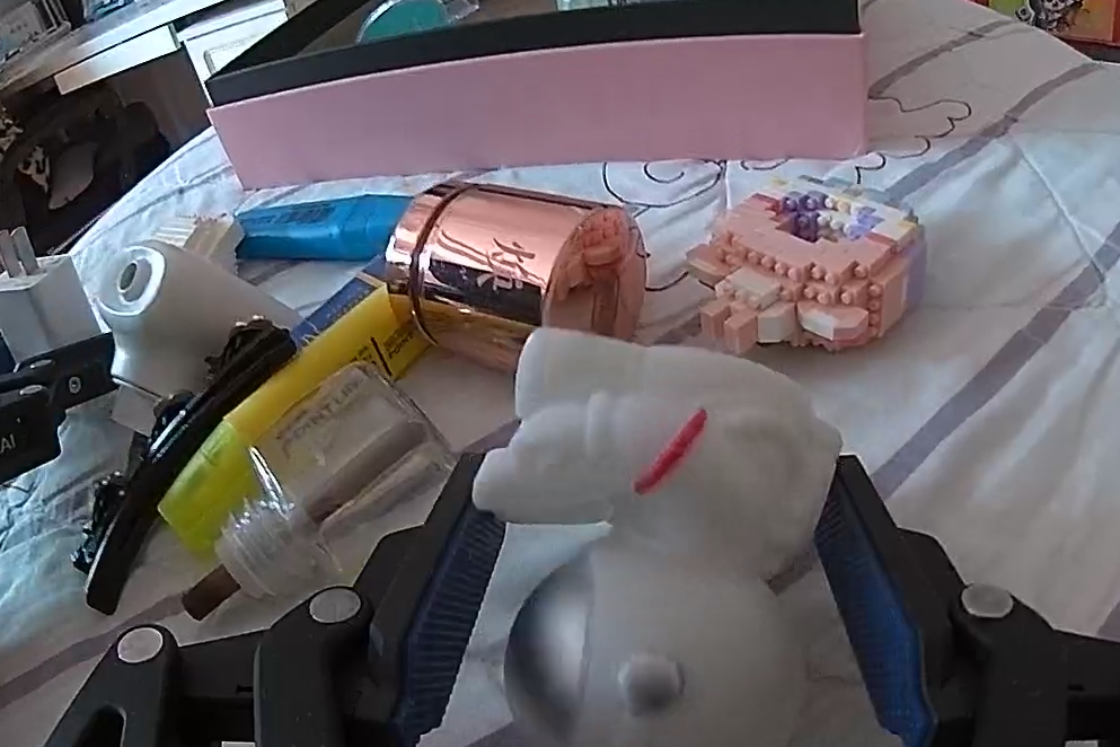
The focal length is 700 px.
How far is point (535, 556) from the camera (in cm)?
13.3
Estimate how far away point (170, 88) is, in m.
1.839
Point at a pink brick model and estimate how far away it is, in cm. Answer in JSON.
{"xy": [814, 261], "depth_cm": 15.6}
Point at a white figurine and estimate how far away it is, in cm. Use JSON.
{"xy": [645, 693], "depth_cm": 8.1}
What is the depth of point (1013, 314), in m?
0.164
